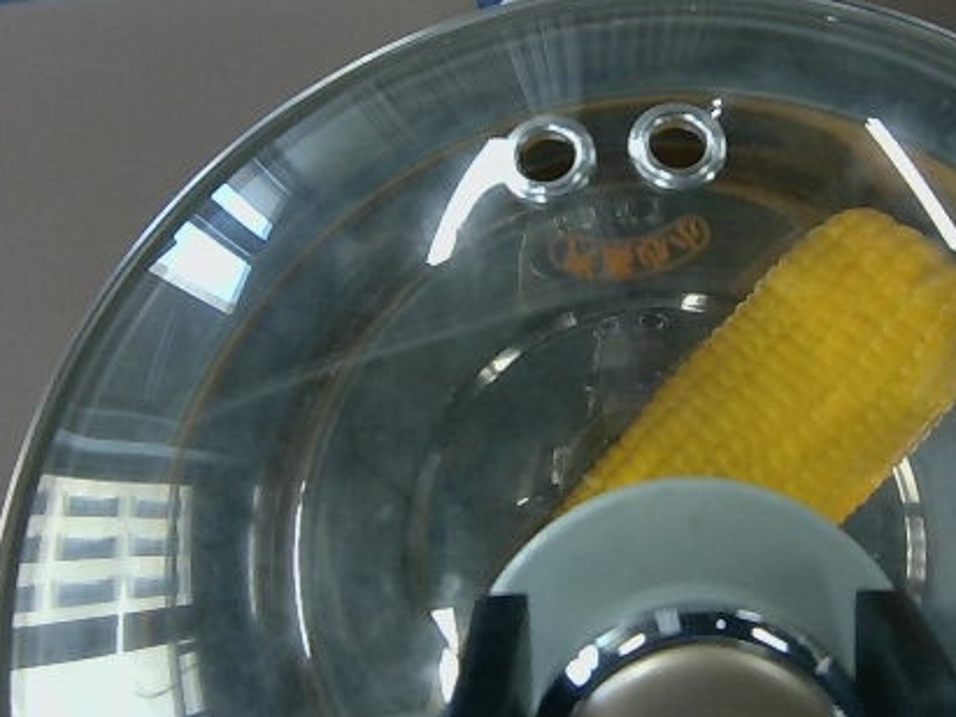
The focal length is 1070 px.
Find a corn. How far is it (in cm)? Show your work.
Pixel: (854, 341)
Endpoints: (710, 337), (874, 489)
Apparent size = sqrt((874 - 710)^2 + (489 - 337)^2) = 224 px
True size: about 4.9 cm
Distance from the camera = focal length * true size / apparent size = 1070 * 4.9 / 224 = 23.4 cm
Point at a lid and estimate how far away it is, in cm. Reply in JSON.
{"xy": [343, 375], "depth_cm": 25.9}
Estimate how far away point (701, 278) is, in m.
0.29
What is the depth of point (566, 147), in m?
0.24
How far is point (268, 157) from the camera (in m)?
0.21
